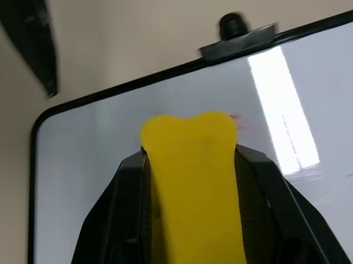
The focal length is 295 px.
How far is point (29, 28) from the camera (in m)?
0.105
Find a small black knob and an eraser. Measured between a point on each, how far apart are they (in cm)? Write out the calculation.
Small black knob: at (232, 25), depth ≈ 12.7 cm
Eraser: at (196, 201), depth ≈ 9.0 cm
Gap in the image plane ≈ 7.1 cm
Depth gap = 12.7 - 9.0 = 3.7 cm
Distance = sqrt(gap in the image plane^2 + depth gap^2) = sqrt(7.1^2 + 3.7^2) = 8.0 cm
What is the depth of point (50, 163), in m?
0.144
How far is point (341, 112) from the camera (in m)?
0.108
